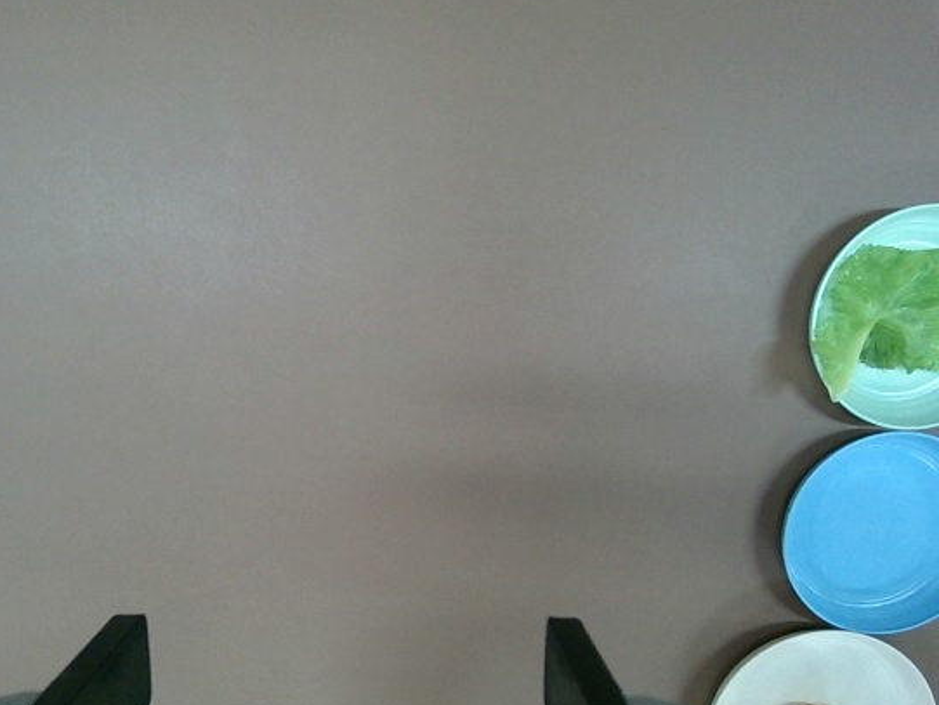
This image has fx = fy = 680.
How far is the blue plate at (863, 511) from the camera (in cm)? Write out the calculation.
Real size ≈ 18.9 cm
Edge pixels: (860, 440), (860, 631)
Size in pixels = 631 - 440 = 191 px
Distance = focal length * real size / size in pixels = 680 * 18.9 / 191 = 67.3 cm
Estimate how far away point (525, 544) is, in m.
0.649
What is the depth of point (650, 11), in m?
0.573
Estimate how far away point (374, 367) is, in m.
0.620
